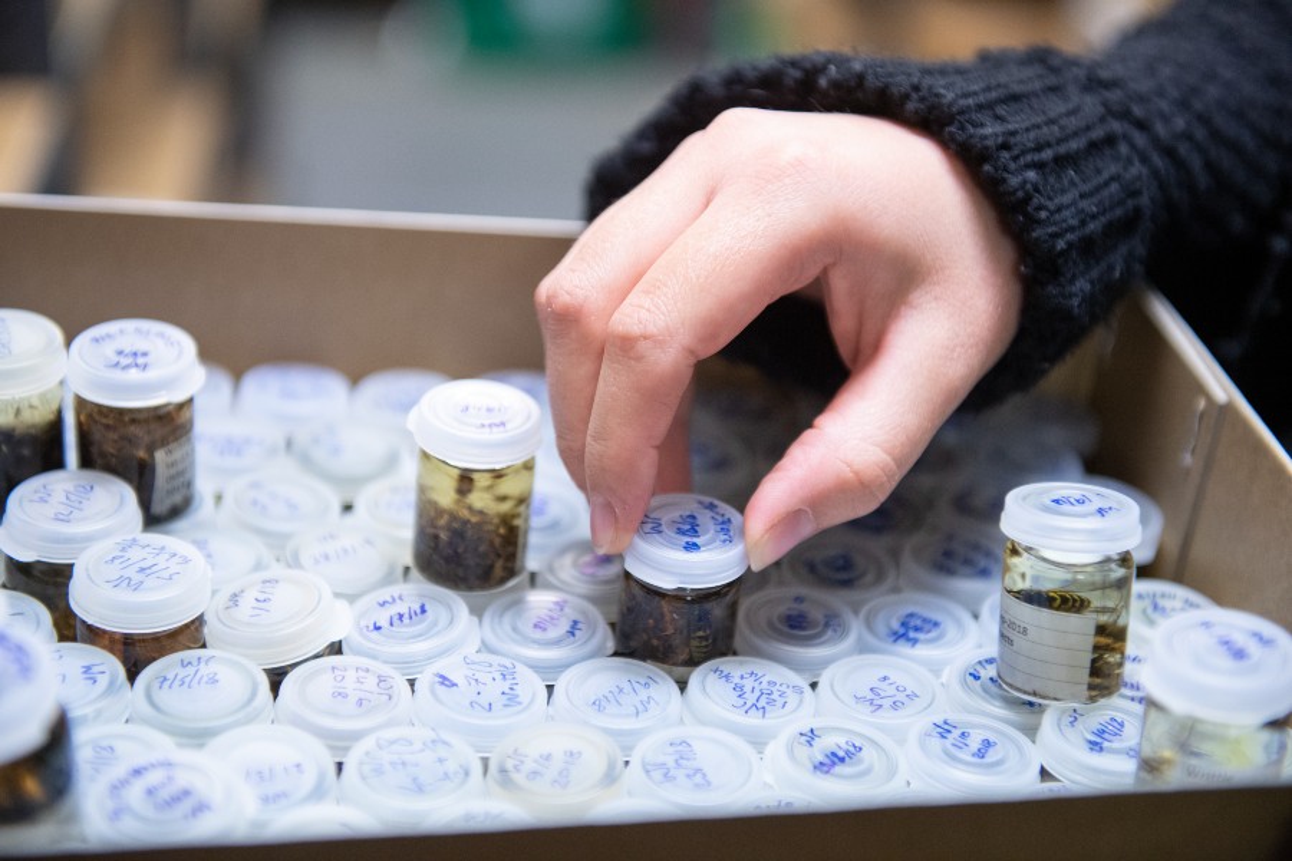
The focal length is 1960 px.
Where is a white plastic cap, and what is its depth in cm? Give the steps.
Position in the image: (836, 762)
Edges: (764, 752), (905, 771)
Size in pixels = sqrt((905 - 764)^2 + (771 - 752)^2) = 142 px
Actual size: about 2.8 cm
Distance = focal length * actual size / size in pixels = 1960 * 2.8 / 142 = 38.6 cm
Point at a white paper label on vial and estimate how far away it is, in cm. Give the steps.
Position in the image: (1045, 650)
Edges: (1001, 596), (1088, 698)
Size in pixels = sqrt((1088 - 1001)^2 + (698 - 596)^2) = 134 px
Actual size: about 2.7 cm
Distance = focal length * actual size / size in pixels = 1960 * 2.7 / 134 = 39.5 cm
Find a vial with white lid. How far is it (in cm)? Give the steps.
Position in the image: (1067, 591)
Edges: (1058, 700), (1073, 485)
Size in pixels = sqrt((1073 - 1058)^2 + (700 - 485)^2) = 216 px
Actual size: about 4.4 cm
Distance = focal length * actual size / size in pixels = 1960 * 4.4 / 216 = 39.9 cm
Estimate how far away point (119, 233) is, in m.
0.484
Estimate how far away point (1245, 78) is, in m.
0.516
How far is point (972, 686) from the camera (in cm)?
41.4
